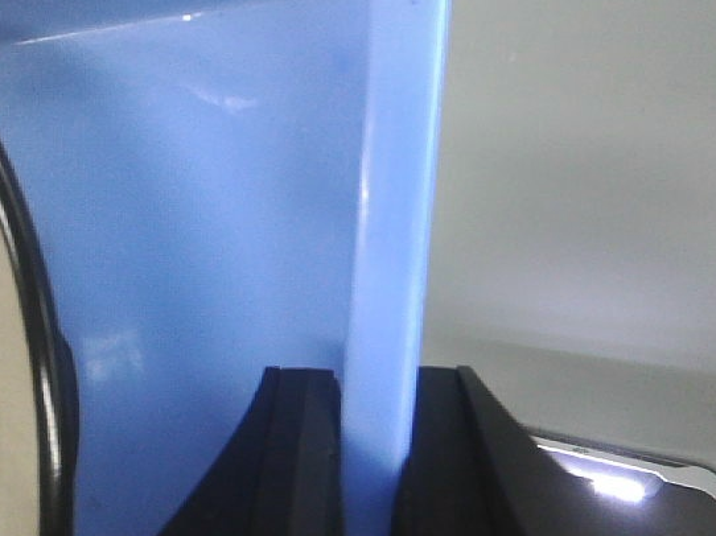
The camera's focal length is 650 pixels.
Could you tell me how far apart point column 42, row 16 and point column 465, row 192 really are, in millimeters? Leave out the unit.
890

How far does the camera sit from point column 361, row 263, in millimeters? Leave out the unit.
113

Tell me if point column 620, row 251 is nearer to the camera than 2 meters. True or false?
true

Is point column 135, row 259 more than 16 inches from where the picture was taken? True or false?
false

